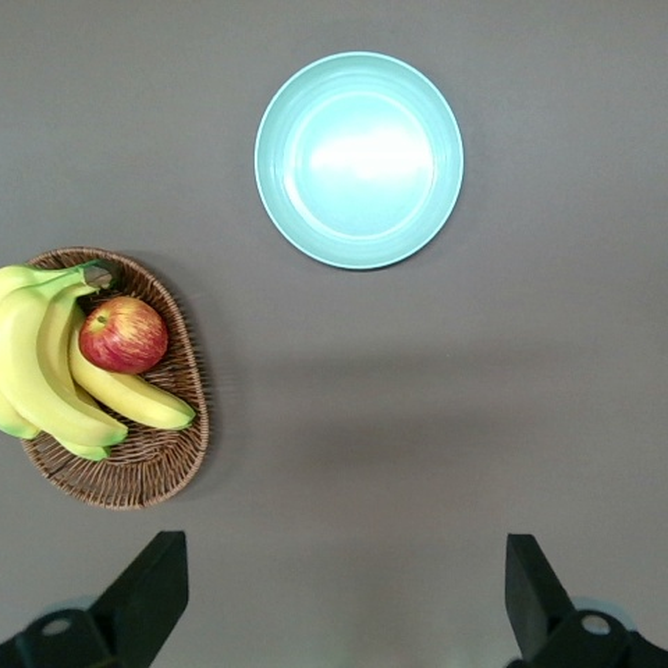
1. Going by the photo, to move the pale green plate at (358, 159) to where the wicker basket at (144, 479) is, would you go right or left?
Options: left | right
left
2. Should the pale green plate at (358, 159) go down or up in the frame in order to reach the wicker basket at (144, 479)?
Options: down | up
down
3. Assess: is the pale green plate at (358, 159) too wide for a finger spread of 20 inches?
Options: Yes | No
No
